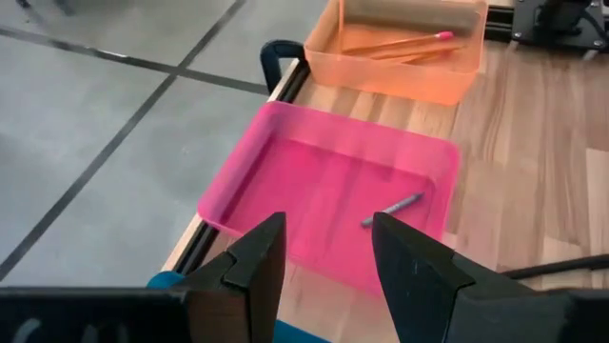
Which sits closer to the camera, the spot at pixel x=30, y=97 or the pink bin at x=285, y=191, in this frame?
the pink bin at x=285, y=191
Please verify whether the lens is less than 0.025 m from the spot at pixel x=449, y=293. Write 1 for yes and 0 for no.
0
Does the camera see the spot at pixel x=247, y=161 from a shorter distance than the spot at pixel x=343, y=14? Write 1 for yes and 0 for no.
1
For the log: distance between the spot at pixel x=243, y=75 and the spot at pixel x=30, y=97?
approximately 1.596 m
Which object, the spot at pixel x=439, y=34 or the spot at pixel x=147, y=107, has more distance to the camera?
the spot at pixel x=147, y=107
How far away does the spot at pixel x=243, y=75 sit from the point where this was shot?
approximately 2.047 m
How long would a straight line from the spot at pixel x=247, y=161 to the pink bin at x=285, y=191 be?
approximately 0.067 m
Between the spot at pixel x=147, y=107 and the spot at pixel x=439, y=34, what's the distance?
approximately 1.950 m
